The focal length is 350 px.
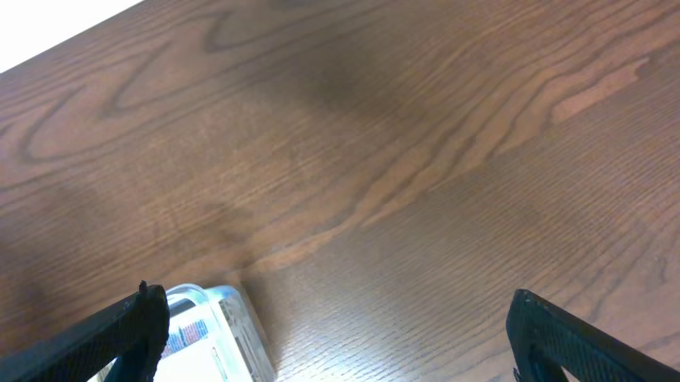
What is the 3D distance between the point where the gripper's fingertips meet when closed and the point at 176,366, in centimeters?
24.9

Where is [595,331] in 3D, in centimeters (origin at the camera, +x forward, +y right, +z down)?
(6.8, 5.2, 2.9)

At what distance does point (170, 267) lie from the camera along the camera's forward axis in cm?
34.9

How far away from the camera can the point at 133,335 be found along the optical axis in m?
0.08

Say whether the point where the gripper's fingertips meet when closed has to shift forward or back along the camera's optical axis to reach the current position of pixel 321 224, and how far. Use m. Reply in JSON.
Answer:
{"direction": "forward", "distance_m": 0.253}

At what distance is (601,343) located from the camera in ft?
0.21

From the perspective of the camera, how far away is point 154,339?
0.09 meters

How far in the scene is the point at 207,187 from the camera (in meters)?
0.36

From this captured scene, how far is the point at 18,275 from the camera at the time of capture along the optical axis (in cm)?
35.6

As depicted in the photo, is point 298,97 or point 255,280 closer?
point 255,280

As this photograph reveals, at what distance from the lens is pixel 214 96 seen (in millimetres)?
374

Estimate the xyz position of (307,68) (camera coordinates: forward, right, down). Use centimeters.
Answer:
(37.2, -3.2, -13.1)

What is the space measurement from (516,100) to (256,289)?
329 mm

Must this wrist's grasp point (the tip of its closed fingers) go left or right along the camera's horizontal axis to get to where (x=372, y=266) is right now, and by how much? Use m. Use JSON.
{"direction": "right", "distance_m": 0.035}

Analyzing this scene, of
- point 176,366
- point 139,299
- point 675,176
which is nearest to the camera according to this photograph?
point 139,299

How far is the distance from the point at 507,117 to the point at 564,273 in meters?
0.16

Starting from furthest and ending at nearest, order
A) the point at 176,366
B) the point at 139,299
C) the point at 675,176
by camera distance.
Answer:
the point at 675,176, the point at 176,366, the point at 139,299

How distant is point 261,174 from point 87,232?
0.637ft

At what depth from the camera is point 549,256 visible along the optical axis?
331mm

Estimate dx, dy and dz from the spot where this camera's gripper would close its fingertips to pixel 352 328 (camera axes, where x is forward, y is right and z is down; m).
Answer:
(0.238, 0.015, 0.099)

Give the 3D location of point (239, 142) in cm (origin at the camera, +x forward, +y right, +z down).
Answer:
(36.5, -10.3, -5.0)

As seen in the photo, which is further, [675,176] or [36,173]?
[36,173]

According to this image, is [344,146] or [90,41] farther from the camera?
[90,41]

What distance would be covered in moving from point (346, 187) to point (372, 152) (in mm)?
45

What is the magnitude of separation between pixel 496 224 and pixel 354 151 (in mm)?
159

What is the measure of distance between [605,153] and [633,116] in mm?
50

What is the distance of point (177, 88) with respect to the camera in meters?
0.38
